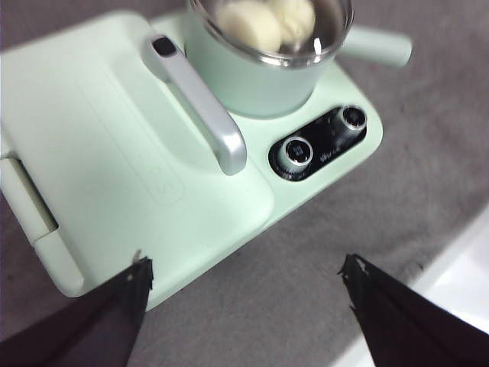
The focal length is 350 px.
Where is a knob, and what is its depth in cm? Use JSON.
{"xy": [296, 149], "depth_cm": 34.8}
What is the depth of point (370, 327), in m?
0.10
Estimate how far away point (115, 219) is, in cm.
27.7
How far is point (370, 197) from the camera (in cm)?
43.6
